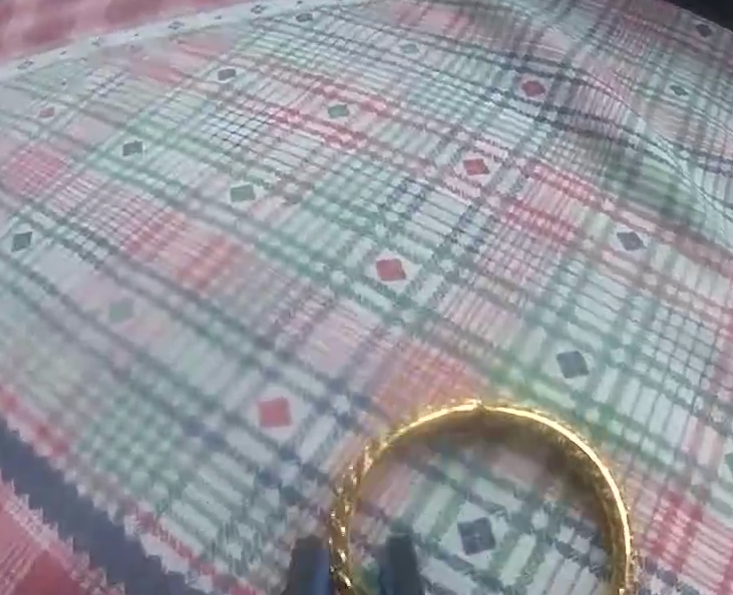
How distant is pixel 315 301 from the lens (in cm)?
15.6

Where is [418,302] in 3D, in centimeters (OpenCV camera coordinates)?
(1.3, 0.1, 15.6)

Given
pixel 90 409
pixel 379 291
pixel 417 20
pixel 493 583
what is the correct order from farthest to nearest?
pixel 417 20
pixel 379 291
pixel 90 409
pixel 493 583

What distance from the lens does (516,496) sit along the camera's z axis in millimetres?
125

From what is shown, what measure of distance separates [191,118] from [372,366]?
0.389ft

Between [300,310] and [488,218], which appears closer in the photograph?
[300,310]

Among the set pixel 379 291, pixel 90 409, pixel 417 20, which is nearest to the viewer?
pixel 90 409

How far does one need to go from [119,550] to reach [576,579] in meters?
0.097

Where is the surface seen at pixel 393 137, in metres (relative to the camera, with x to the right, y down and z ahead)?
(0.009, -0.052, 0.196)

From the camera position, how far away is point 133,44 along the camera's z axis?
24.3 centimetres

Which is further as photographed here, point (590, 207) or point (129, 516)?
point (590, 207)

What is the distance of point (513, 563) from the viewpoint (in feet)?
0.378

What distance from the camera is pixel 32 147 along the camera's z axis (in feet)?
0.659

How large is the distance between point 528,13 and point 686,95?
71 mm

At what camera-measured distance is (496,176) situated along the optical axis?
0.185 metres

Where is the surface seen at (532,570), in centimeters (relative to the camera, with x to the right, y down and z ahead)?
(3.5, 5.5, 11.4)

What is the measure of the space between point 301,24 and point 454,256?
0.462 feet

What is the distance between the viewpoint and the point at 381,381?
14.2 cm

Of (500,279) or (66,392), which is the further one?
(500,279)

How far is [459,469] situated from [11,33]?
0.307m

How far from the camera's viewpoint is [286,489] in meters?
0.126

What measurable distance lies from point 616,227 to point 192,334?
0.407 feet

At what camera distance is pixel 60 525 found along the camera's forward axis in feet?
0.389
